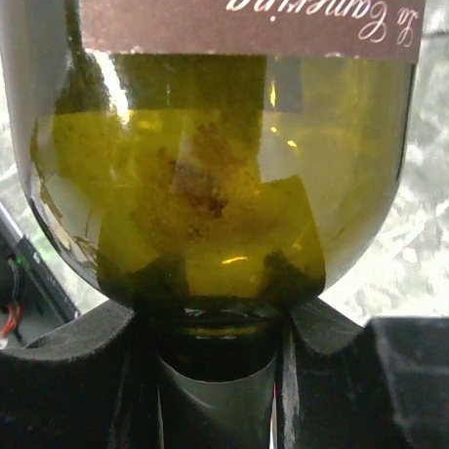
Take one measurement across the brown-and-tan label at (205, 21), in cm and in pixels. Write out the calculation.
True span ≈ 5.8 cm
Edges: (82, 21), (422, 21)
Span in pixels = 422 - 82 = 340 px
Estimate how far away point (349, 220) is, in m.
0.08
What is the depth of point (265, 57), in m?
0.06
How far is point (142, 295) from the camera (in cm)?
8.0
